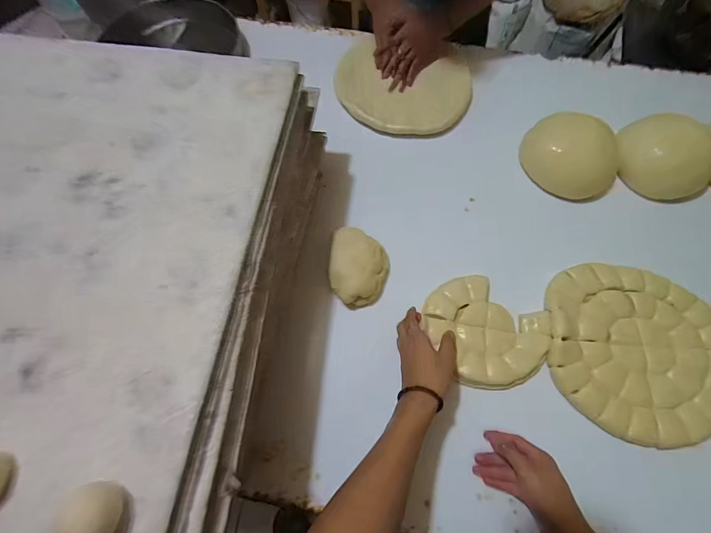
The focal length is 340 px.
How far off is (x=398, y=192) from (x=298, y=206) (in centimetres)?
37.0

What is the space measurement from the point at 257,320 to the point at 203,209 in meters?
0.14

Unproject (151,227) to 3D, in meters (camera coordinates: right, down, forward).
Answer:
(-0.225, -0.043, 0.369)

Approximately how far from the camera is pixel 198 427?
305mm

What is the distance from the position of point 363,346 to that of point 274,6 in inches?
84.80

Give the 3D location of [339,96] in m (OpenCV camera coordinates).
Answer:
(-0.035, -0.383, 0.756)

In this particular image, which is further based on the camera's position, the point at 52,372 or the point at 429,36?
the point at 429,36

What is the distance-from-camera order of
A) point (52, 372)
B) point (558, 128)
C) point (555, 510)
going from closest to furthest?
point (52, 372)
point (555, 510)
point (558, 128)

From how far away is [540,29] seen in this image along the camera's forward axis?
1.51 m

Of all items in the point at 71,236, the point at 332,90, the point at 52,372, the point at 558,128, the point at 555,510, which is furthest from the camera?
the point at 332,90

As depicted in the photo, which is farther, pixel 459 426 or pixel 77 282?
pixel 459 426

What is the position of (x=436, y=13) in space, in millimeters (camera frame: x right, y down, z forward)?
(186, -581, 770)

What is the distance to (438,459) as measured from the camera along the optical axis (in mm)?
510

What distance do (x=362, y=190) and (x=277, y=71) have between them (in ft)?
1.25

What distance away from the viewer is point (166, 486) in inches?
11.44

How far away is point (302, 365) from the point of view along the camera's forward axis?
619 millimetres

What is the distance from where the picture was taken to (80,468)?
0.30m

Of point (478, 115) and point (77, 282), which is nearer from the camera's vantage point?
point (77, 282)

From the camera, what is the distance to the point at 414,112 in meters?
0.74

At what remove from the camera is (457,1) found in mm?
745

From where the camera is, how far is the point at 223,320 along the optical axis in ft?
1.09

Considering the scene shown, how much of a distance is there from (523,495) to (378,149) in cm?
70.7

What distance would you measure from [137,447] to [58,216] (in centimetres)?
27.0
